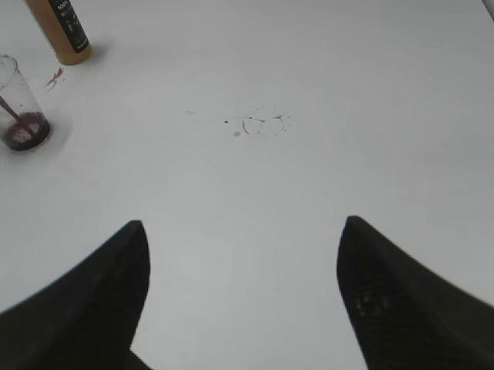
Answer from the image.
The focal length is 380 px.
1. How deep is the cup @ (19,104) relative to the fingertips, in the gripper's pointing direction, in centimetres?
Roughly 31.1 cm ahead of the tips.
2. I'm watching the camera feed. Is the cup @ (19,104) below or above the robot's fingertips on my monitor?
In the picture, the cup @ (19,104) is above the robot's fingertips.
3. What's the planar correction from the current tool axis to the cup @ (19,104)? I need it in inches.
The gripper should go 9.3 in left and 1.2 in down.
